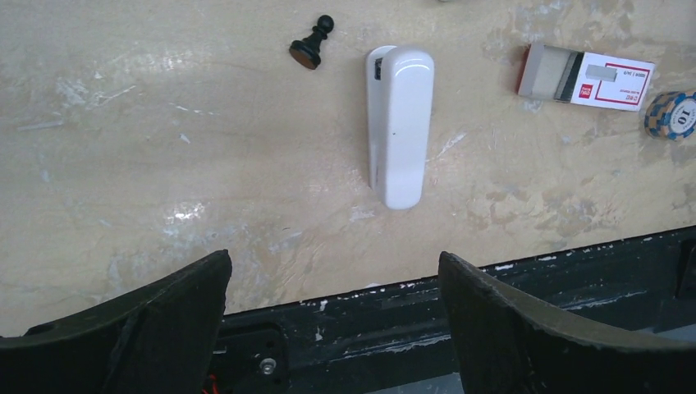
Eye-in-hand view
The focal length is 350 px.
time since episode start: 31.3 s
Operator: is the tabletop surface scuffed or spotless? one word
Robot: scuffed
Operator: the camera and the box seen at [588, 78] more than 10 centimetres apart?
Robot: Yes
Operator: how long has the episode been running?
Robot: 31.3 seconds
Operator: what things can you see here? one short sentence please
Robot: a black chess pawn, a white stapler, a small open box and some poker chips are on a worn table.
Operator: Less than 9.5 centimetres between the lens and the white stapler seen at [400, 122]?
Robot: No
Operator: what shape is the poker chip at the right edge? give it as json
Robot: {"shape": "round"}
